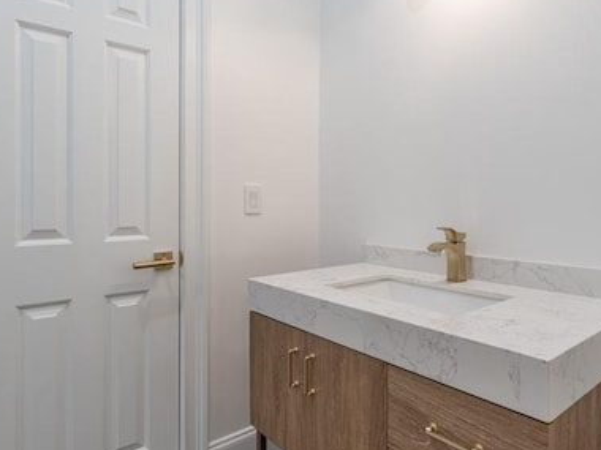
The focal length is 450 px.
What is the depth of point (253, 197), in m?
1.769
